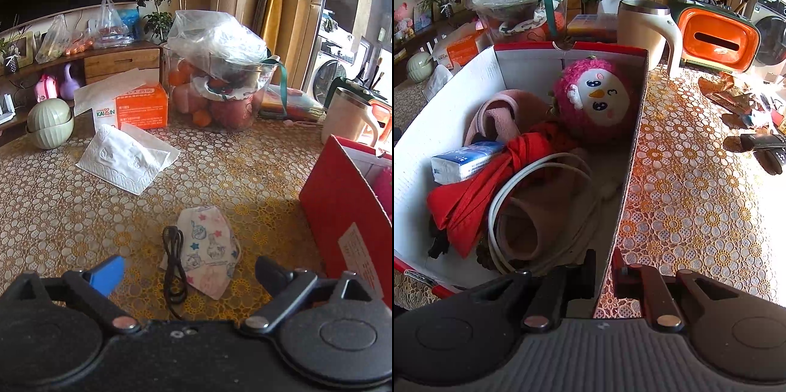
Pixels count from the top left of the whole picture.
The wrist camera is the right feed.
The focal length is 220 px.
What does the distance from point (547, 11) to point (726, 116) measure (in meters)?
0.38

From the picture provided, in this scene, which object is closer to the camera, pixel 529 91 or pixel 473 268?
pixel 473 268

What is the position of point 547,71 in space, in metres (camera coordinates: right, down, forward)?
(-0.057, -0.162, 0.260)

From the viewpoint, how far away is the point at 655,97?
0.33 metres

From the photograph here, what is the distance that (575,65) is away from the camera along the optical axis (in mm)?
209

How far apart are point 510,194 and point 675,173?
186mm

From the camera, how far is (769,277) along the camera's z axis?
7.27 inches

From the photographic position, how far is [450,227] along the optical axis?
13.6cm

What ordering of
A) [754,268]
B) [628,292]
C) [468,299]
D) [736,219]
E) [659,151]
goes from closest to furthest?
[468,299], [628,292], [754,268], [736,219], [659,151]

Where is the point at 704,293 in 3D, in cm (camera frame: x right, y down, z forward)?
(3.9, 3.3, 6.5)

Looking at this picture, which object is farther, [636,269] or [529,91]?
[529,91]

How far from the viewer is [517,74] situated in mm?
270

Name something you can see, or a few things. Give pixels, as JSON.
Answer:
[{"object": "red box", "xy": [629, 168]}]

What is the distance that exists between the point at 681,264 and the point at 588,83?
20.0cm

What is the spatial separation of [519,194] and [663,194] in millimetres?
152

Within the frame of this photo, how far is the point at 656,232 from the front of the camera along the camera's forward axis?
0.724ft

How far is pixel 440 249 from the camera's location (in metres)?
0.20

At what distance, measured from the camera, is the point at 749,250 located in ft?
0.67
